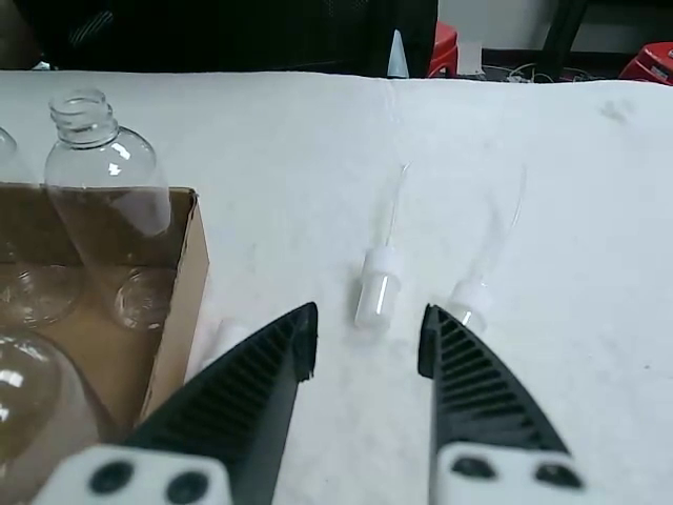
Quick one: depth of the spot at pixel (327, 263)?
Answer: It's roughly 11.2 inches from the lens.
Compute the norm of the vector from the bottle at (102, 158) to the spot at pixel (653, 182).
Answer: Approximately 14.6 inches.
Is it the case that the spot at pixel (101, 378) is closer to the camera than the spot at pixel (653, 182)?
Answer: Yes
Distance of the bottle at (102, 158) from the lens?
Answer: The camera is 6.8 inches from the bottle at (102, 158).
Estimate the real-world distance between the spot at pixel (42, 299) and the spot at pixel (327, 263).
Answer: About 6.1 inches apart.
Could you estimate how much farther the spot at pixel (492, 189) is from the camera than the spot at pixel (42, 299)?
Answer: 3.3 inches, approximately.
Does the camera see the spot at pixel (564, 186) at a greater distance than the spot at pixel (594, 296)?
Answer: Yes
